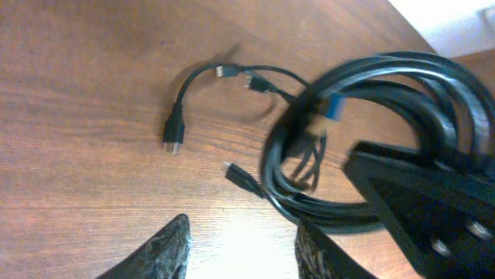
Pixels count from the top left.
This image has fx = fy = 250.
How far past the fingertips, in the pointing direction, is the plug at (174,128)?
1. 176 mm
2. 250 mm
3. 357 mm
1

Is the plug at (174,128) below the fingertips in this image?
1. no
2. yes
1

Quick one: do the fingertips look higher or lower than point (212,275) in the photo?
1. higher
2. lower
1

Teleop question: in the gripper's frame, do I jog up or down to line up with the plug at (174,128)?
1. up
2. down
2

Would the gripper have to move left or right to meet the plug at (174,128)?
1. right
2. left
2

